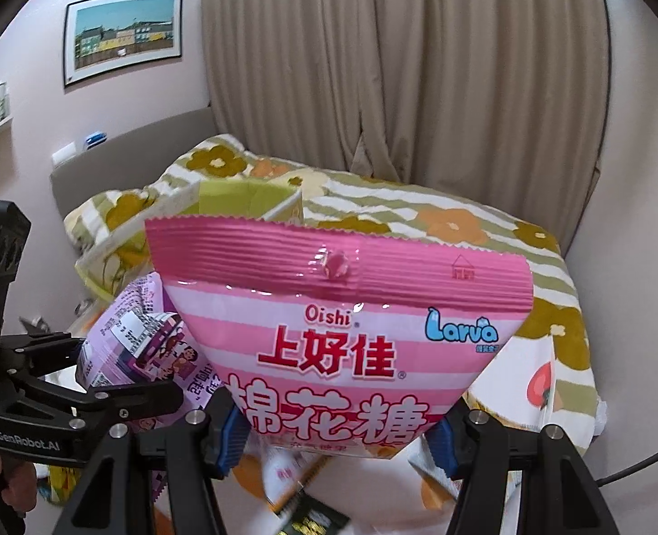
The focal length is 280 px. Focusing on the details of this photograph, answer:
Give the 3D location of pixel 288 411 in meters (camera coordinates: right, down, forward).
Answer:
(-0.012, 0.043, 0.075)

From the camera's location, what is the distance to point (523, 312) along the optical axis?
0.196ft

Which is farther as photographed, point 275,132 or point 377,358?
point 275,132

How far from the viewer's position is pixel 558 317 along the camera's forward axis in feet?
1.828

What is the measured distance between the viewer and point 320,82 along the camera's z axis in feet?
3.965

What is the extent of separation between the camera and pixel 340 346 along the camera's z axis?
0.213ft

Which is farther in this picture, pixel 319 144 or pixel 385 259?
pixel 319 144

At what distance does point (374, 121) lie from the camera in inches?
46.17

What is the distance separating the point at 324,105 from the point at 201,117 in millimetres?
738

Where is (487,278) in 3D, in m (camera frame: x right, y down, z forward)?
(0.038, 0.002, 0.060)

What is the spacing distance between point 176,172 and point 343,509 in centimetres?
136.6

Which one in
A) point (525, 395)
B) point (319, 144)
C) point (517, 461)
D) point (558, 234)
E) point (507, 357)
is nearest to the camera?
point (517, 461)

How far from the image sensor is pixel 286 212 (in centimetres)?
36.5

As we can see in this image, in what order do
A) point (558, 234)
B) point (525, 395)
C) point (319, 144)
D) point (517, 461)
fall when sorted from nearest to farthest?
point (517, 461) < point (525, 395) < point (558, 234) < point (319, 144)

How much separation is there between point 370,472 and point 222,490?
14.8 cm

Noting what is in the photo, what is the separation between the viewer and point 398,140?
47.18 inches

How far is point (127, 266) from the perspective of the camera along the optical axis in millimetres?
375

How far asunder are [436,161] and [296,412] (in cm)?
135.9

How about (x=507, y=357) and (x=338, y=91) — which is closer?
(x=507, y=357)

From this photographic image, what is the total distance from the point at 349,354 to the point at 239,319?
0.028 meters

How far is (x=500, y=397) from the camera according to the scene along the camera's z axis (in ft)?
0.863

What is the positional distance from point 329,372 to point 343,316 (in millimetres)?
16

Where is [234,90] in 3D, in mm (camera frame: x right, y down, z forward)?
(-562, -1073, 1356)
